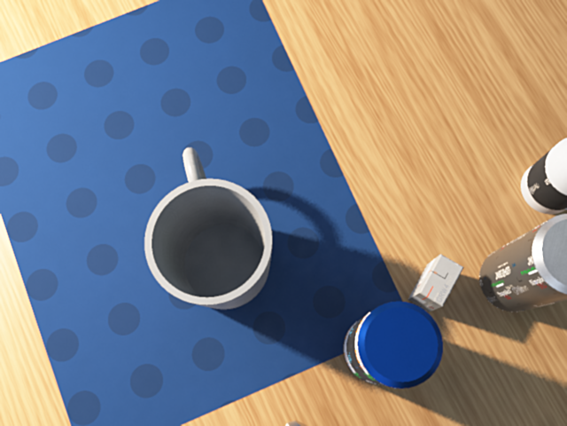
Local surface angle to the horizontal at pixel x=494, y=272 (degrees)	90
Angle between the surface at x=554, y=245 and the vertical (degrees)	90
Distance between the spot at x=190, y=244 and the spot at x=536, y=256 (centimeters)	27.5
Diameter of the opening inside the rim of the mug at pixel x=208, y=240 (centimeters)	7.8
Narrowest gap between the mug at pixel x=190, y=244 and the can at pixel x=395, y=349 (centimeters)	7.3
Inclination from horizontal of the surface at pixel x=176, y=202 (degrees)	87
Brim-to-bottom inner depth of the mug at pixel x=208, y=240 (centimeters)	10.3
